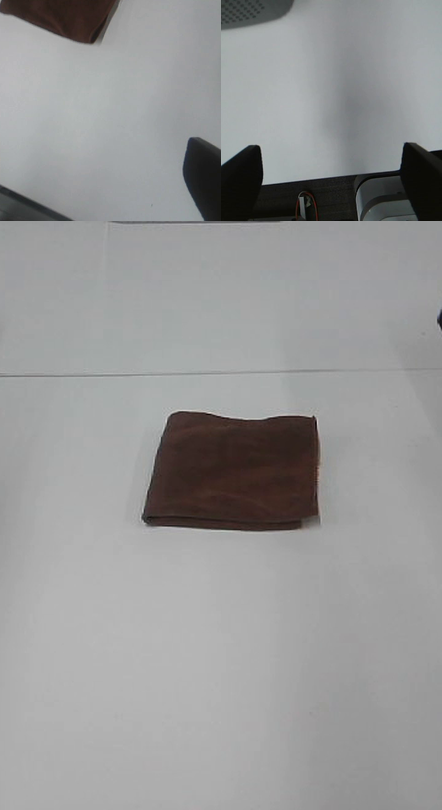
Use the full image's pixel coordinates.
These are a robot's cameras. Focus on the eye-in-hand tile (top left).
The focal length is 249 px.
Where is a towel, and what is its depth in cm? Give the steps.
Pixel: (61, 6)
Opposite edges: (0, 12), (115, 12)
Span in pixels = 115 − 0 = 115 px
True span ≈ 18.1 cm
Depth = focal length × true span ÷ span in pixels = 249 × 18.1 ÷ 115 = 39.2 cm
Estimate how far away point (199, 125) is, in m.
0.340
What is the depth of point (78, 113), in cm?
37.8
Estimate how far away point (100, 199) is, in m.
0.377
